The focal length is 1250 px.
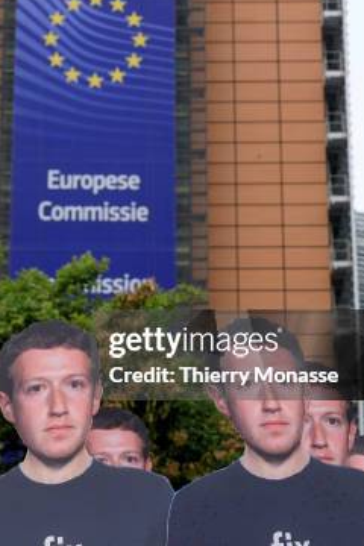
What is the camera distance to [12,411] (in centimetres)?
927

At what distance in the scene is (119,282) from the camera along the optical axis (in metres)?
38.7

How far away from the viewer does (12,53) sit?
42.9 metres

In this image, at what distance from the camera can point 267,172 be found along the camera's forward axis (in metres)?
42.2

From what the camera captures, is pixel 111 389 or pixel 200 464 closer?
pixel 111 389

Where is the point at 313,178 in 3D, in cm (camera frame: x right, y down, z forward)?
(442, -319, 4193)

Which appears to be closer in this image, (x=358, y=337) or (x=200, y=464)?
(x=358, y=337)

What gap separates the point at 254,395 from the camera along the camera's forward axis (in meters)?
9.38

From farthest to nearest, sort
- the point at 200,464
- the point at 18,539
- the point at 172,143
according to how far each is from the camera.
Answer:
the point at 172,143 > the point at 200,464 > the point at 18,539

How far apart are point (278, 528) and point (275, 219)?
32903mm

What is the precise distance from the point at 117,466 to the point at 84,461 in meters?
0.28

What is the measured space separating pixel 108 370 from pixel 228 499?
4.28 feet

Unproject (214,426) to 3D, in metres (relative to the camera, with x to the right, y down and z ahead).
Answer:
(0.47, 2.20, 18.03)

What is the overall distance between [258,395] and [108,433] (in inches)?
45.8

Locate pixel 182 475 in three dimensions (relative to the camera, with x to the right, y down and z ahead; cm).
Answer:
(1, 321, 2001)

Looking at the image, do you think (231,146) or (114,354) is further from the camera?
(231,146)

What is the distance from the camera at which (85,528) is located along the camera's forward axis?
8.88 metres

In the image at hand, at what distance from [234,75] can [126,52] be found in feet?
13.2

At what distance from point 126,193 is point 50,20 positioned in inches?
278

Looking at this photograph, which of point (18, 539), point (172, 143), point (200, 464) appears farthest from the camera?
point (172, 143)

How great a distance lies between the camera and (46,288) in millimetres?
23661

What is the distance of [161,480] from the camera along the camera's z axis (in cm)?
922

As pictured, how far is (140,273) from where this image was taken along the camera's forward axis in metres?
39.2
